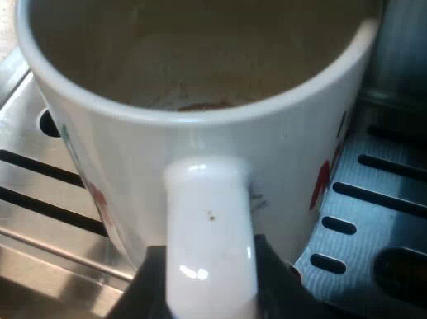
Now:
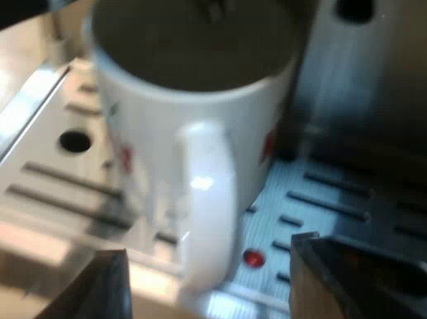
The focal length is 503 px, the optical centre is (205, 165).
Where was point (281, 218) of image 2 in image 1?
[323, 222]
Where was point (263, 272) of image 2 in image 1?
hidden
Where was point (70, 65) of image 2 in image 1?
hidden
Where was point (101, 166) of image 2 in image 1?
hidden
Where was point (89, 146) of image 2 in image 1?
hidden
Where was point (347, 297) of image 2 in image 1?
on the gripper
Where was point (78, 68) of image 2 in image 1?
hidden
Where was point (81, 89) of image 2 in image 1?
hidden
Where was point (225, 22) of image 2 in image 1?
out of view
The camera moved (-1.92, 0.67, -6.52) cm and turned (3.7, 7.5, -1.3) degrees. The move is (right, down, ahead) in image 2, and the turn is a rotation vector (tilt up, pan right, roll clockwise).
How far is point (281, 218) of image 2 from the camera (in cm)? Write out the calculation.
In image 1: (323, 222)
Lens distortion: small
With the camera's turn undone = (323, 222) rotated by (-3.7, -7.5, 1.3) degrees = (254, 256)
Shift in y = 256 − 218 = 38 px
Pixels from centre = 256 − 165 = 91 px
Depth = (focal length × move down − pixels from centre × move ahead) / shift = (503 × 0.67 − 91 × (-6.52)) / 38 = (337.01 − (-593.32)) / 38 = 930.33 / 38 = 24.5 cm
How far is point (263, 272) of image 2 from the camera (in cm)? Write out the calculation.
In image 1: hidden, so can't triangulate
Estimated depth ≈ 23.6 cm
